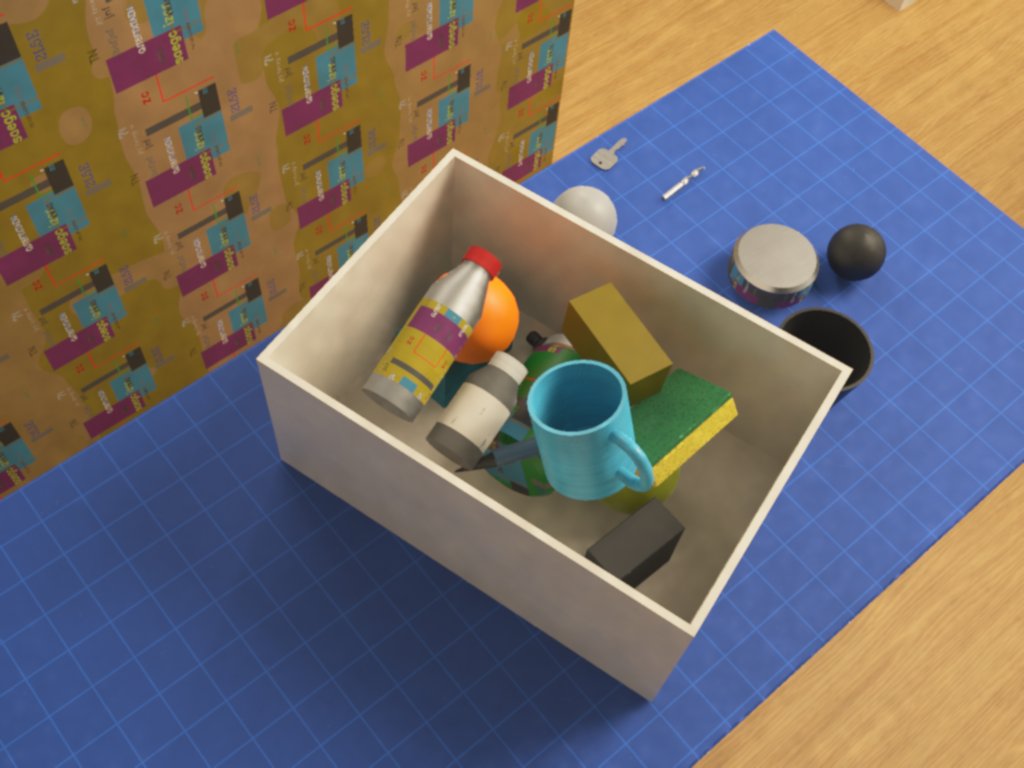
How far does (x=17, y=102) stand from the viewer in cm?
111.0

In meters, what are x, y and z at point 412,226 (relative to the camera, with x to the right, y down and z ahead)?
(-0.085, -0.135, 0.977)

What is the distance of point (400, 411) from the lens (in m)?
0.874

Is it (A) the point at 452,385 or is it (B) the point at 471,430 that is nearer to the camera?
(B) the point at 471,430

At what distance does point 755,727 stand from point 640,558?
96.9cm

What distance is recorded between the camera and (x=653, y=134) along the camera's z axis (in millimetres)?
1231

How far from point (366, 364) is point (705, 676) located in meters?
0.407

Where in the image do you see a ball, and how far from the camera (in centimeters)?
(856, 252), 110.4 centimeters

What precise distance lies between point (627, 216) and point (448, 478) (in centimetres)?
45.4

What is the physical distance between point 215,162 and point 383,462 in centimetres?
64.0

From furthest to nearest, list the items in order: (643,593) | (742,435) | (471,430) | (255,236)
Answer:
(255,236)
(742,435)
(643,593)
(471,430)

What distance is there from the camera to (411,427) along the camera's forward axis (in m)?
1.031

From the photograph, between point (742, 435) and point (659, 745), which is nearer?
point (659, 745)

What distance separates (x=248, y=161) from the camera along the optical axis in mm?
1399

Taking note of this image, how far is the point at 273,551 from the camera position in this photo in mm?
966

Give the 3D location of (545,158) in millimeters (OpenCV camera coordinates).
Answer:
(55, -373, 1891)

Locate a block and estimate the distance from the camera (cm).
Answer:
[616,341], 90.4 cm

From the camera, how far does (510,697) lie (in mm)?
917

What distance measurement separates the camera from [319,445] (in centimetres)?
92.5
